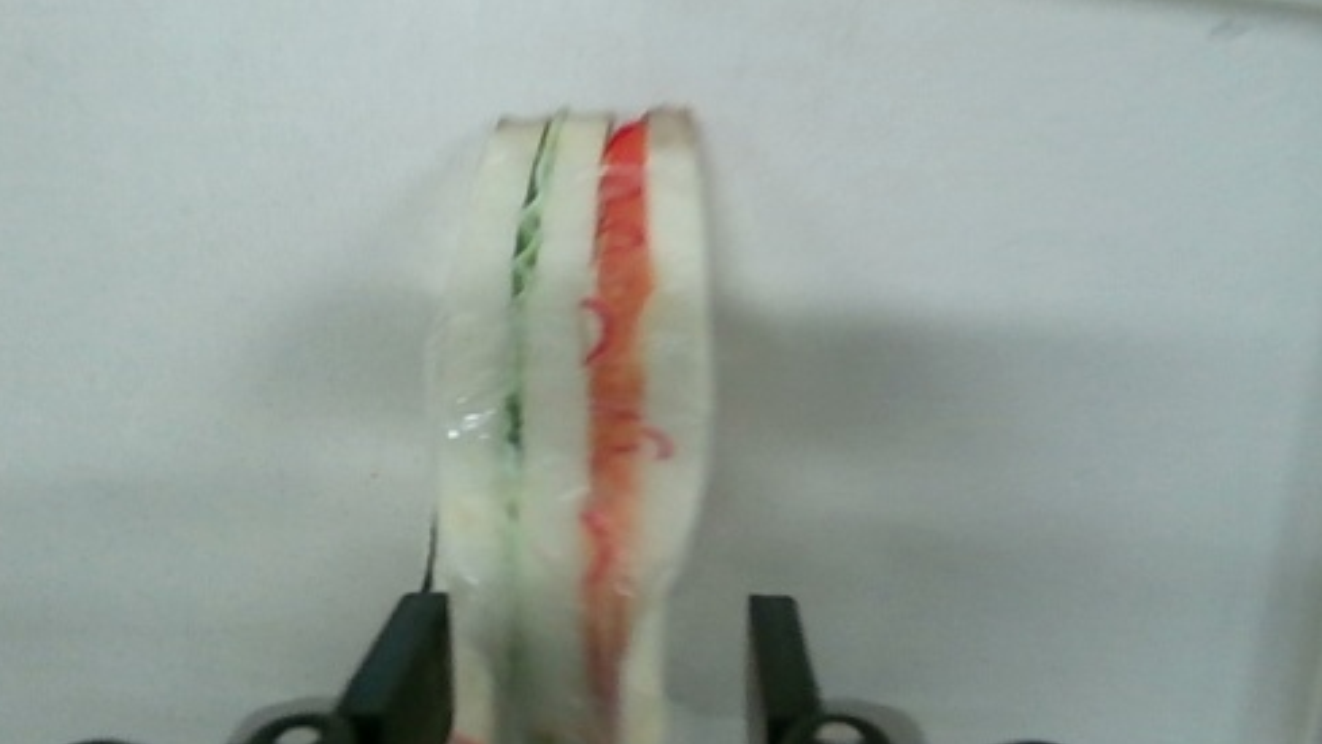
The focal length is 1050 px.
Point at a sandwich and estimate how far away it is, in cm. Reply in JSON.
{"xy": [571, 512], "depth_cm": 19.6}
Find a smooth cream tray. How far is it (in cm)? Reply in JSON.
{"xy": [1107, 326], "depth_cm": 25.7}
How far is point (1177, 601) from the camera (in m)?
0.269
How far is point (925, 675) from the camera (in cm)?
26.7
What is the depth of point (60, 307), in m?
0.236
